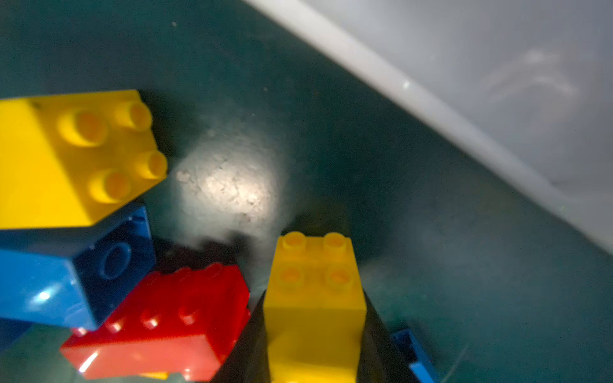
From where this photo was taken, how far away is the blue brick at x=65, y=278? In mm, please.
approximately 68 mm
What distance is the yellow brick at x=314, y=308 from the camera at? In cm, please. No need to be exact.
approximately 7 cm
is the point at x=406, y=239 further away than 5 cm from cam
yep
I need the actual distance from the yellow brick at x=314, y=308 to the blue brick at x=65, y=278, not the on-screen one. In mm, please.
approximately 79 mm
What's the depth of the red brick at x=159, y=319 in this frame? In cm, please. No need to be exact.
approximately 8 cm
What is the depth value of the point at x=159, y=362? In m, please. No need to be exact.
approximately 0.08 m
